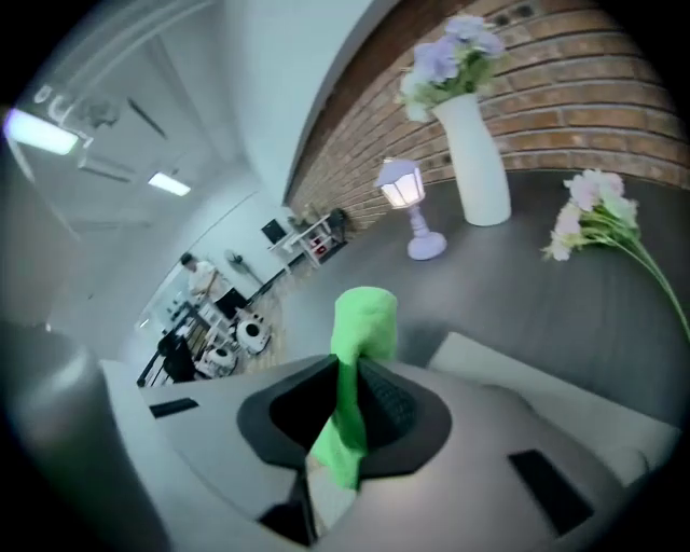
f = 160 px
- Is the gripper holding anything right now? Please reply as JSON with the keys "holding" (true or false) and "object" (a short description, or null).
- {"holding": true, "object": "green cloth"}
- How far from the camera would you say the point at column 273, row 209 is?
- roughly 3.73m
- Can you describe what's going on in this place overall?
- A gripper is working at a dark tabletop decorated with flowers and a small lamp, next to a brick-patterned wall. Behind it is a bright white room with ceiling lights, where a person stands near some equipment and another table can be seen further back.
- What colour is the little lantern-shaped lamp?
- The little lamp is light purple.
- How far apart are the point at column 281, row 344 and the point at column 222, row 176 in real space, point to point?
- roughly 4.13m
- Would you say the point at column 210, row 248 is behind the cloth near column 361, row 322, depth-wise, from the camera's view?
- yes
